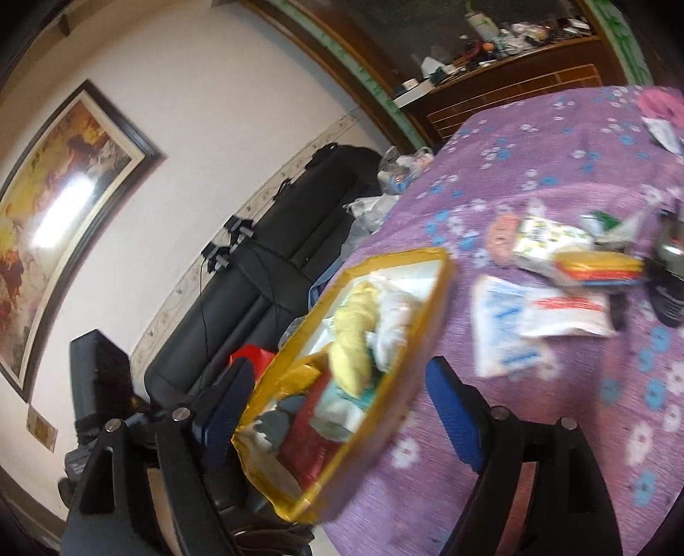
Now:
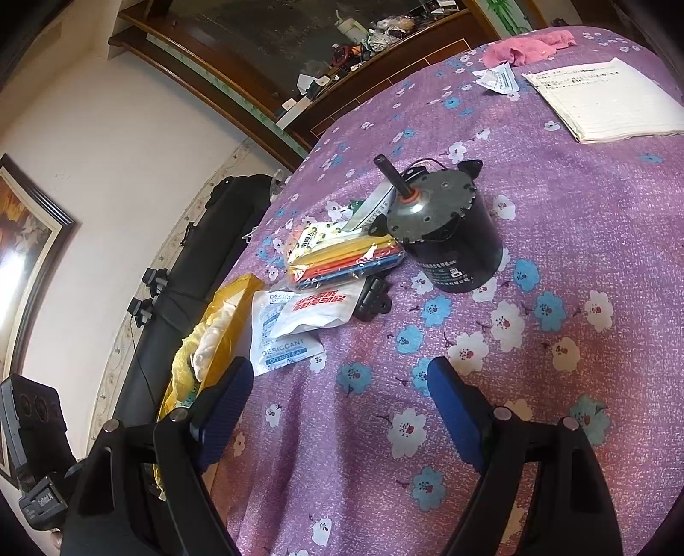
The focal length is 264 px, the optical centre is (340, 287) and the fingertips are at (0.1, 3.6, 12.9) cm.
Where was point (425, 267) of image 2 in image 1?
[666, 299]
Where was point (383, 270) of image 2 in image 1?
[625, 290]
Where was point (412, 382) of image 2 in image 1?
[646, 398]
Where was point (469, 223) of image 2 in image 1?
out of view
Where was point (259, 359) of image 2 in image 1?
[494, 357]
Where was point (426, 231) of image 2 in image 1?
out of view
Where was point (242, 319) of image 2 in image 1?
[437, 300]
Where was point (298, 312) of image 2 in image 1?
[554, 312]
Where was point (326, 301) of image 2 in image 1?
[585, 307]
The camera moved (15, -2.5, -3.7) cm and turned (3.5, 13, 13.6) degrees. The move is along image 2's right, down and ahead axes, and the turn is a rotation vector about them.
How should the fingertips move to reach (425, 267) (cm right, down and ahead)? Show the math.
Match in image 1: (666, 299)
Lens distortion: too large to triangulate
Depth ≈ 14.7 cm
Right of the camera ≈ 4.9 cm
Down from the camera ≈ -1.2 cm
From the fingertips = (right, down, depth) − fingertips = (4.9, -1.2, 14.7) − (0.1, 3.6, 12.9) = (4.8, -4.8, 1.8) cm
Would closing now pinch that exact spot? no
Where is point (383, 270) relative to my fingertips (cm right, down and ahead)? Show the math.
Match in image 1: (625, 290)
Lens distortion: too large to triangulate
Depth ≈ 19.2 cm
Right of the camera = (x − centre x) × depth ÷ focal length = (383 − 340) × 19.2 ÷ 264 = 3.1 cm
Down from the camera = (y − centre y) × depth ÷ focal length = (270 − 287) × 19.2 ÷ 264 = -1.2 cm
From the fingertips = (right, down, depth) − fingertips = (3.1, -1.2, 19.2) − (0.1, 3.6, 12.9) = (3.0, -4.8, 6.3) cm
Would closing now pinch that exact spot? no
